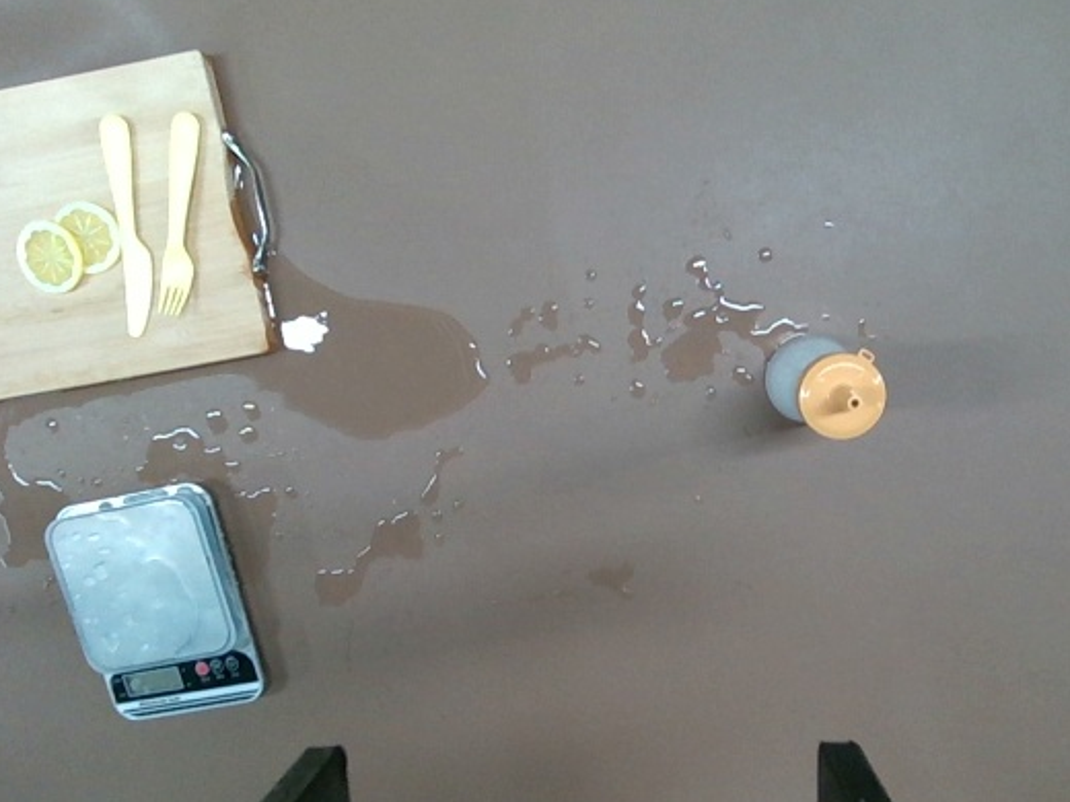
Would the scale make it through a 36 centimeters-wide passage? Reply YES or NO.
=> YES
What depth would a depth sensor at the camera report for the scale?
=> 67.8 centimeters
